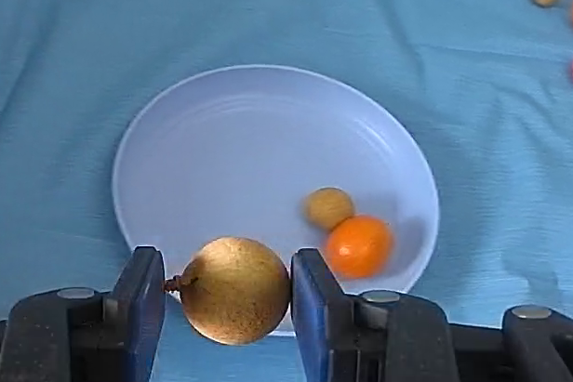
To fit around the small tan-yellow fruit at (232, 287), the fingers should spread 0.9in.
